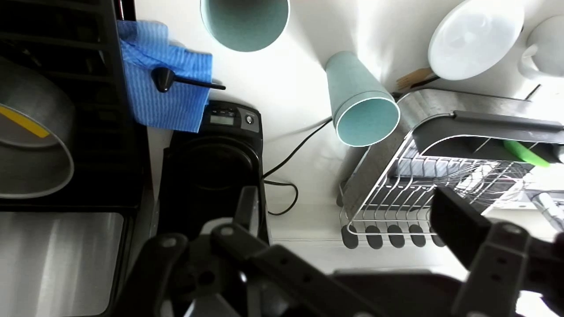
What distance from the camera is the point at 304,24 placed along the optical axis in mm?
467

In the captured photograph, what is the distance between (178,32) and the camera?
17.60 inches

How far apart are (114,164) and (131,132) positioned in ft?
0.30

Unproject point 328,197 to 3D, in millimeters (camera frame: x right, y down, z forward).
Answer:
(107, 91, 797)

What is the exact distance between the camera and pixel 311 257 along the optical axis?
743 millimetres

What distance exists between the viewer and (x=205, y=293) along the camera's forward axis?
115 millimetres

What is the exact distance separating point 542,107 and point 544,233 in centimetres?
56.9

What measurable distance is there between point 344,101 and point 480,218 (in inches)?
12.19

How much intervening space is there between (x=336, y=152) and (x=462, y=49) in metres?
0.29

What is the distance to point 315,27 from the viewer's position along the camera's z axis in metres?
0.47

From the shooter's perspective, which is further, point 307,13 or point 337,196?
point 337,196

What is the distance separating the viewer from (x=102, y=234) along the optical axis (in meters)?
0.54

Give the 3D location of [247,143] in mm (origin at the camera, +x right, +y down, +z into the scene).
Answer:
(-65, -30, 563)

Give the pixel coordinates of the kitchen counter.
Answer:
(299,79)

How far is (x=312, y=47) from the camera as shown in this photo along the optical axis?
495 millimetres

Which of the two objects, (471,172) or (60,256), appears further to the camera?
(471,172)

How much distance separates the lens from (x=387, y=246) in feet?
2.63
